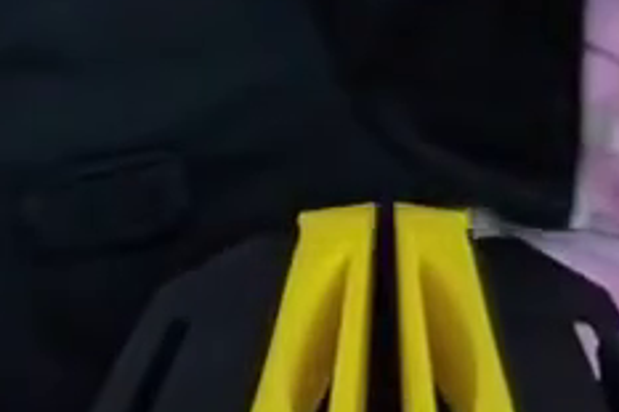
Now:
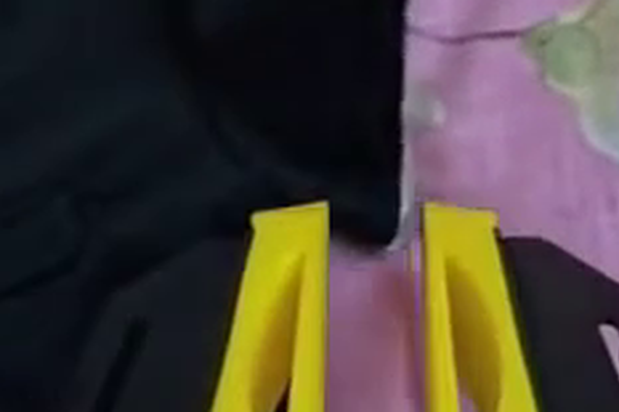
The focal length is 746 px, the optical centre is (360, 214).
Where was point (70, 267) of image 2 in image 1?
[180, 234]
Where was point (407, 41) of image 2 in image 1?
[587, 60]
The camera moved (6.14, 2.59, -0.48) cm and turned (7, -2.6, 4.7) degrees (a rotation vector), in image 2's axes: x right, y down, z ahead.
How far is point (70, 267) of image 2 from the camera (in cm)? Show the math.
Match in image 1: (180, 234)
Lens distortion: too large to triangulate
Depth by eye ≈ 28.2 cm
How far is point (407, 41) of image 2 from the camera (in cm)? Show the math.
Match in image 1: (587, 60)
Lens distortion: too large to triangulate
Depth by eye ≈ 21.9 cm
